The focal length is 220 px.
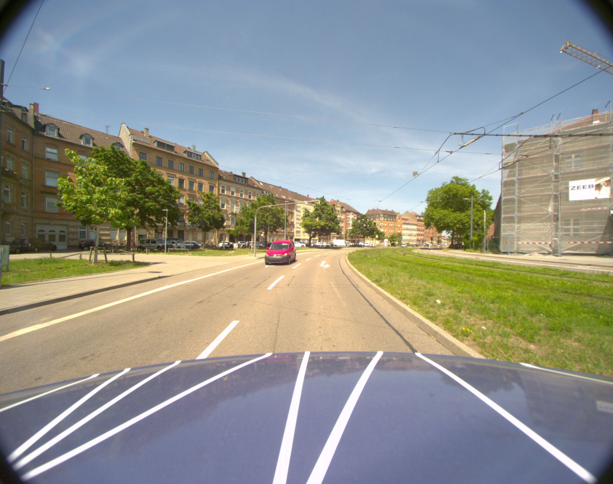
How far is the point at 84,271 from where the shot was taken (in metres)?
11.0

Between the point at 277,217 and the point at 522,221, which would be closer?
the point at 522,221

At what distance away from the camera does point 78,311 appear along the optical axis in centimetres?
555

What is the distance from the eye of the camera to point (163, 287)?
8.41m

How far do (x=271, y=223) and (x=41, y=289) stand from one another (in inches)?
1226

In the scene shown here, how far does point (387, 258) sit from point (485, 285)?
14.0m

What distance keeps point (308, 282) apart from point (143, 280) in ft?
23.4

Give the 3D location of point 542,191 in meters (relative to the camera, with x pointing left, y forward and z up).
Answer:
(-25.44, 23.33, 5.75)

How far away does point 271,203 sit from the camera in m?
42.4

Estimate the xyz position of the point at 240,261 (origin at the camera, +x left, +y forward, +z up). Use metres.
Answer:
(5.91, 18.99, -1.53)

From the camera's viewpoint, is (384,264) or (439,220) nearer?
(384,264)

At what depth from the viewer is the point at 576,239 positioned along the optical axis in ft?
71.5

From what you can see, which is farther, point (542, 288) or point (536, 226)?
point (536, 226)

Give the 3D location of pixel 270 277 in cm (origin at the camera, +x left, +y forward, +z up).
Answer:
(181, 1044, -161)

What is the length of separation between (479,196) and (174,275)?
57.4m

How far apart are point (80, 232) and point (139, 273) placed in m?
33.8

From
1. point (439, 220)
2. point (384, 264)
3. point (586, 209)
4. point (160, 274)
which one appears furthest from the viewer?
point (439, 220)

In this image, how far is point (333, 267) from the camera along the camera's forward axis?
14635mm

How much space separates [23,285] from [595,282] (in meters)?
21.4

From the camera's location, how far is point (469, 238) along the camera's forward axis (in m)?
35.8

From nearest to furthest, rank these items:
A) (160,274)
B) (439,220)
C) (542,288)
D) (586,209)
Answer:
(542,288) → (160,274) → (586,209) → (439,220)

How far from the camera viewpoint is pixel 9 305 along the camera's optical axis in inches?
219

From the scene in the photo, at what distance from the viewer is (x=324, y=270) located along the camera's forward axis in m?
13.3
